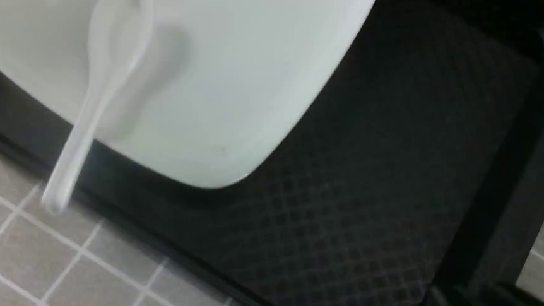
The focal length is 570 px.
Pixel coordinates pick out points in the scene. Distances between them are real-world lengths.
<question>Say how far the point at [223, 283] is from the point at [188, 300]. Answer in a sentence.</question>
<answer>That's roughly 25 mm.</answer>
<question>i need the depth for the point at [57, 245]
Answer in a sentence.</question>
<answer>I'd say 358 mm.</answer>
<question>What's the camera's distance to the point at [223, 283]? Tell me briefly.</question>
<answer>Depth: 350 mm.</answer>
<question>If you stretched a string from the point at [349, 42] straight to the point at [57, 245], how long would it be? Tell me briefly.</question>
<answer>Around 235 mm.</answer>
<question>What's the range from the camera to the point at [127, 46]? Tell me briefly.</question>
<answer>Roughly 401 mm.</answer>
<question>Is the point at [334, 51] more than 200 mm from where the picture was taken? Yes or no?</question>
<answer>Yes.</answer>
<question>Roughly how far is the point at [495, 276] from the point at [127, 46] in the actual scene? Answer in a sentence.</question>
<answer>The distance is about 285 mm.</answer>
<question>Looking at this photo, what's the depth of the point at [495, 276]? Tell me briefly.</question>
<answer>Looks like 350 mm.</answer>
